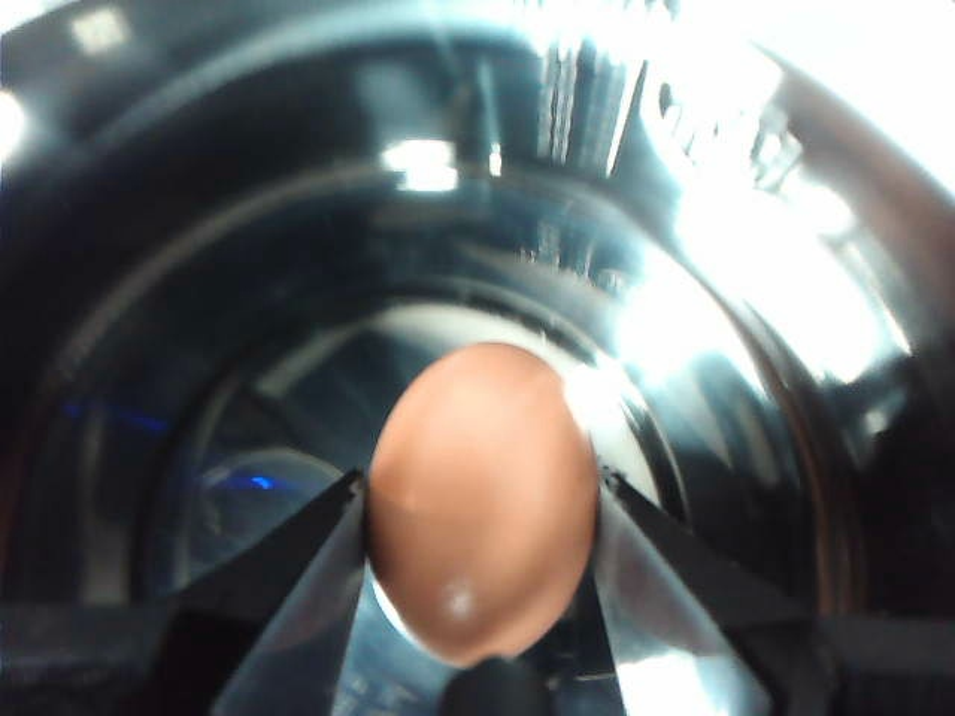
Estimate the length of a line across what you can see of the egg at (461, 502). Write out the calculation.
True size ~ 4.1 cm
Edges: (369, 496), (595, 512)
Size in pixels = sqrt((595 - 369)**2 + (512 - 496)**2) = 227 px
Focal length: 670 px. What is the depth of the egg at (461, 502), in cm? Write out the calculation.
Distance = focal length * true size / size in pixels = 670 * 4.1 / 227 = 12.1 cm
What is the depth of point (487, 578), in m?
0.108
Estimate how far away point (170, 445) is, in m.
0.183
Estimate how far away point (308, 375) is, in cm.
19.2
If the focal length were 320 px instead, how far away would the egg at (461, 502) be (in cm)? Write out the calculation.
Distance = focal length * true size / size in pixels = 320 * 4.1 / 227 = 5.8 cm
